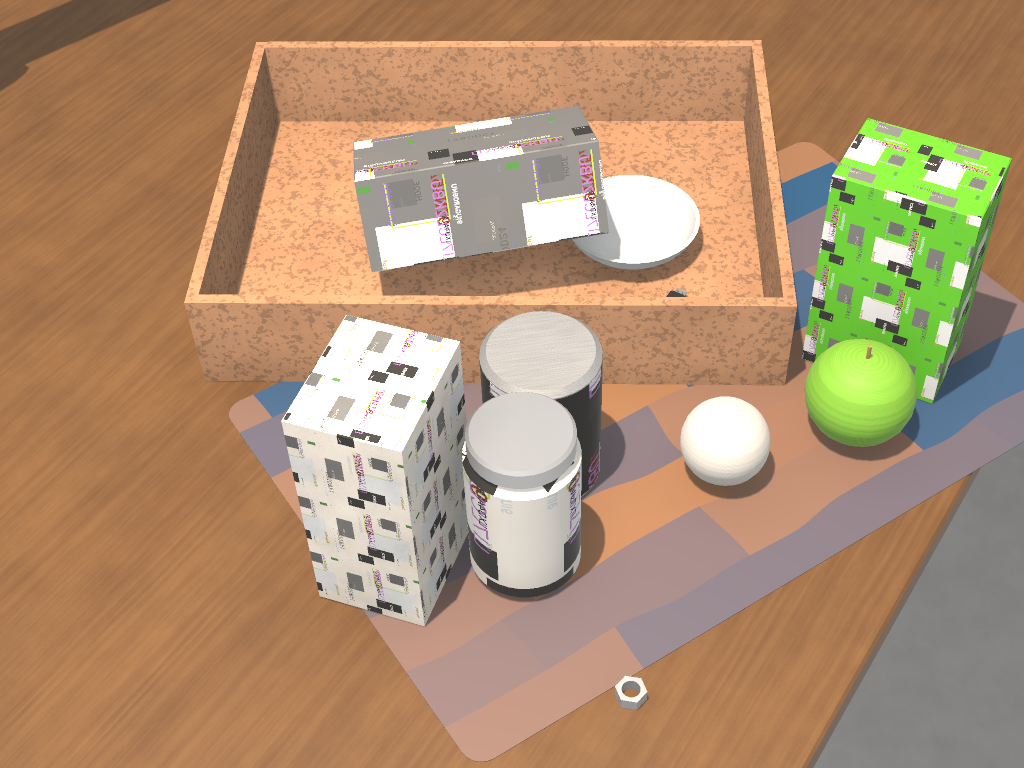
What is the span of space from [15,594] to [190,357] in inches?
8.46

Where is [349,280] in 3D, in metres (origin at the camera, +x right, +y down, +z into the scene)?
(-0.120, -0.076, 1.077)

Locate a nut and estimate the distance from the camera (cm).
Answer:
(631,684), 83.6 cm

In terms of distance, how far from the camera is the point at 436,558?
862 millimetres

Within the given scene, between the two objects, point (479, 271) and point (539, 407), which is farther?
point (479, 271)

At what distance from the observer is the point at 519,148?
3.265 ft

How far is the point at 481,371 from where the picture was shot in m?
0.873

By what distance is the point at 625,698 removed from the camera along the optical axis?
0.826 metres

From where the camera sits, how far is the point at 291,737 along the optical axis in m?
0.825

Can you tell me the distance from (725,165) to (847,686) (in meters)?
0.471

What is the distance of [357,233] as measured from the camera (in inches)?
43.78

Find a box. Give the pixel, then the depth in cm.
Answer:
(479, 188), 99.3 cm

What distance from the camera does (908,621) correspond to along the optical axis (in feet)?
5.438

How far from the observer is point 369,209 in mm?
991

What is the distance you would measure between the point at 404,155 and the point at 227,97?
29.3 centimetres

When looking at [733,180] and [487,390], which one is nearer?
[487,390]

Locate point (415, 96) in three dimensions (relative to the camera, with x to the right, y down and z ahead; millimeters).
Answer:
(-79, -234, 1188)

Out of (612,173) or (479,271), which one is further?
(612,173)

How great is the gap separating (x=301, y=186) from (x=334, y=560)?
0.401 m
